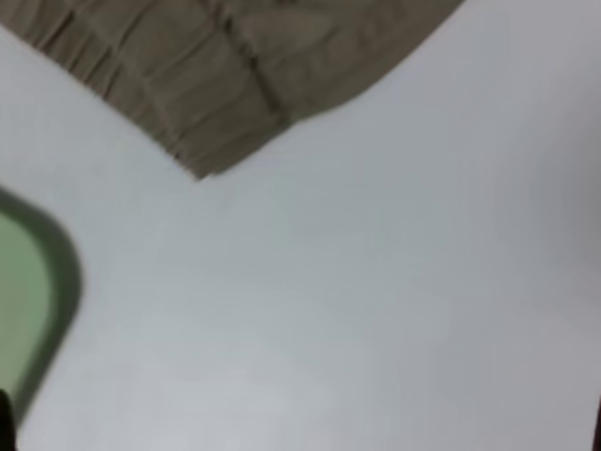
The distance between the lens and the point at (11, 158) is 36.8 cm.
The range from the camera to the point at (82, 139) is 36.1 cm.
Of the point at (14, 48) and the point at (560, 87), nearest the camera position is the point at (560, 87).
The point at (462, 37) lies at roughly 32.8 cm from the camera.
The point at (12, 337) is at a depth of 35.6 cm.
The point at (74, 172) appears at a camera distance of 36.1 cm.
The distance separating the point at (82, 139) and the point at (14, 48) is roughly 5.1 cm.
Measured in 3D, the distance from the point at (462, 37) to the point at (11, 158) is 18.7 cm.
